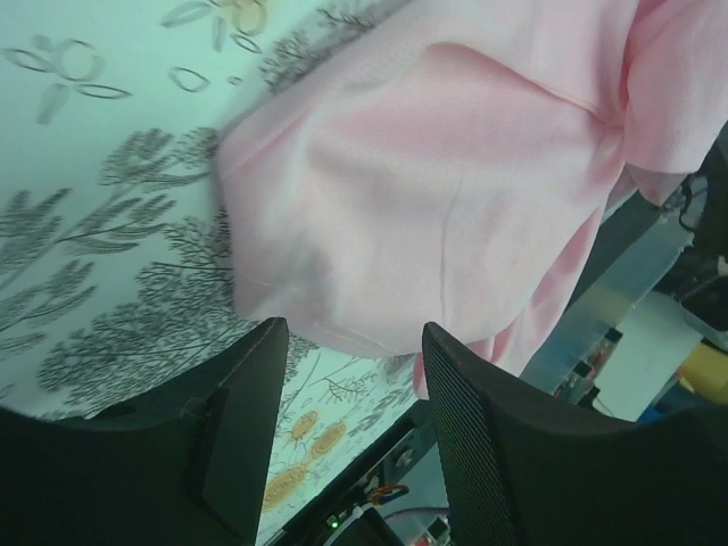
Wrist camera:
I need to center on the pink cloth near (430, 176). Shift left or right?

right

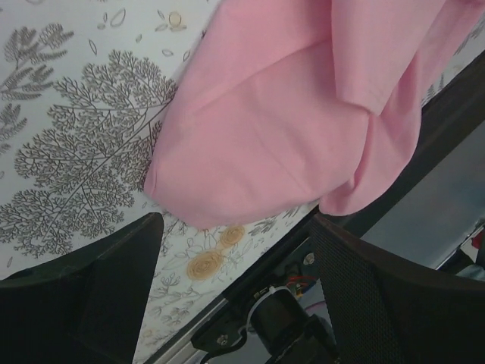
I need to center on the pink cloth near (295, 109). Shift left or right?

right

